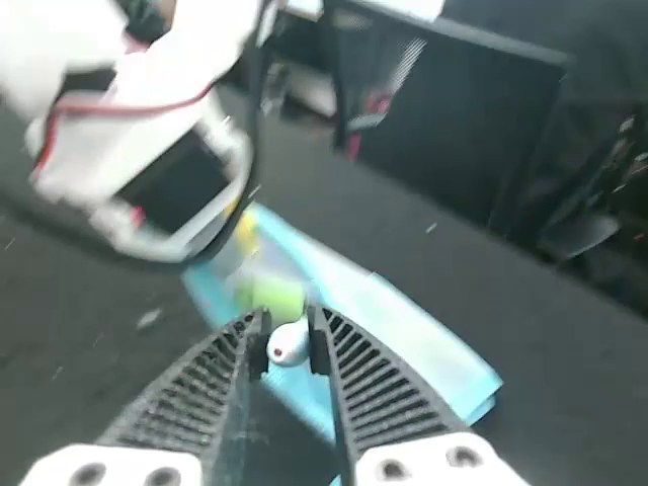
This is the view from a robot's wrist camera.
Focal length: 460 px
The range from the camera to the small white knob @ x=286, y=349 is 12.4 centimeters.
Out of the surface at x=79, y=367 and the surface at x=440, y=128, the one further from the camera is the surface at x=440, y=128.
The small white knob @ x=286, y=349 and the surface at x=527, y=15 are 71.3 centimeters apart.
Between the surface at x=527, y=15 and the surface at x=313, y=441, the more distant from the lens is the surface at x=527, y=15.
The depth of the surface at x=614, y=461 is 27.7 centimeters.
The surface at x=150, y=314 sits 30.1 centimeters from the camera.
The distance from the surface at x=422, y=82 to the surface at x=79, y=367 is 62.1 centimeters.
